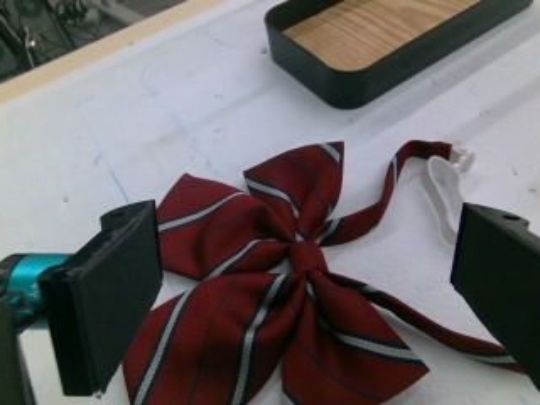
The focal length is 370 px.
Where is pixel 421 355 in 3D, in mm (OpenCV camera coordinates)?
(63, 64, 153)

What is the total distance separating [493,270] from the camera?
0.276 feet

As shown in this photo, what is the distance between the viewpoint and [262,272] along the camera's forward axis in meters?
0.17

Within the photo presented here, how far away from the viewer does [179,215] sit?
7.86 inches

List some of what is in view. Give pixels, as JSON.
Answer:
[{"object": "striped dark-red bow tie", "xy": [284, 279]}]

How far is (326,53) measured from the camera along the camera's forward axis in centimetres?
25.8

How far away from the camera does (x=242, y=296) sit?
165mm

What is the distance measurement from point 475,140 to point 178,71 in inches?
8.48

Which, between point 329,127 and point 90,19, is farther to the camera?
point 90,19

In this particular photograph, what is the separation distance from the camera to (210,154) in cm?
23.1

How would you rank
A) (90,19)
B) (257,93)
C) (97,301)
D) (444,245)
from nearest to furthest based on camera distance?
(97,301)
(444,245)
(257,93)
(90,19)

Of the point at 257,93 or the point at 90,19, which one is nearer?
the point at 257,93

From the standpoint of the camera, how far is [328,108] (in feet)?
0.79

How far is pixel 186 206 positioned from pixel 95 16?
1833 mm

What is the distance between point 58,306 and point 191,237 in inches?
5.07

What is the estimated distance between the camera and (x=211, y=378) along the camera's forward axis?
0.15 meters

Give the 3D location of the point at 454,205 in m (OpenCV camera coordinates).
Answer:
(0.095, 0.001, 0.188)

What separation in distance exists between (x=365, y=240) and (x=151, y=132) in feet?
0.52
